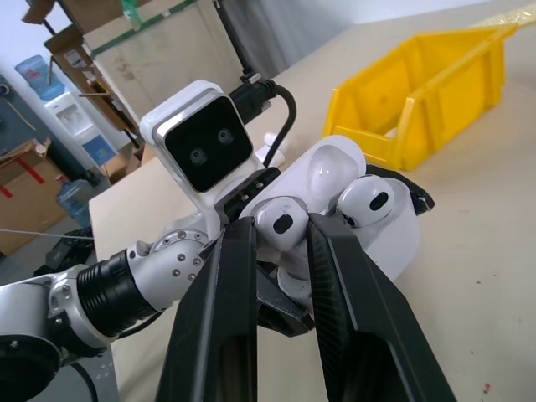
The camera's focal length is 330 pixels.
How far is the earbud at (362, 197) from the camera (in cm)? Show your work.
Physical size ≈ 1.7 cm
Endpoints: (350, 185), (382, 218)
Size in pixels = sqrt((382 - 350)^2 + (218 - 185)^2) = 46 px
Distance from the camera = focal length * physical size / size in pixels = 330 * 1.7 / 46 = 12.2 cm
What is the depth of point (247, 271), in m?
0.07
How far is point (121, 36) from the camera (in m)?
1.05
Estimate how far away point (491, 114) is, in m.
0.33
